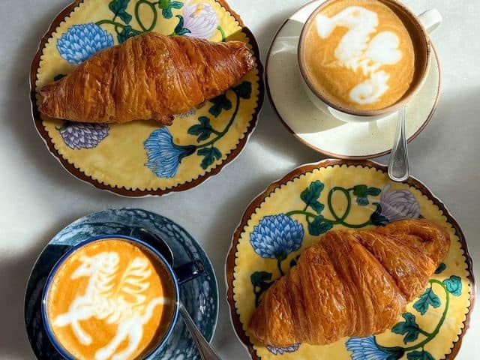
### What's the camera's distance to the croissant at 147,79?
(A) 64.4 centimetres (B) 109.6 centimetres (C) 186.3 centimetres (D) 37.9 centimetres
A

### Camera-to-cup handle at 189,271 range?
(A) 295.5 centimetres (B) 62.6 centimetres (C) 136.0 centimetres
B

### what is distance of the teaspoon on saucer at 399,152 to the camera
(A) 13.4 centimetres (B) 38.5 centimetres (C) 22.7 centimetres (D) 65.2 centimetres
D

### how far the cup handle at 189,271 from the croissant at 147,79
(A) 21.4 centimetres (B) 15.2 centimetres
B

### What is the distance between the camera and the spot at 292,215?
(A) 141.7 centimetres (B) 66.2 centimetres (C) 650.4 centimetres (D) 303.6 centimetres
B

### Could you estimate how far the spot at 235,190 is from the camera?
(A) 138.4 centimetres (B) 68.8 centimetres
B

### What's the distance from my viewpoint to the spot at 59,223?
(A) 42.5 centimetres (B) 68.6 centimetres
B

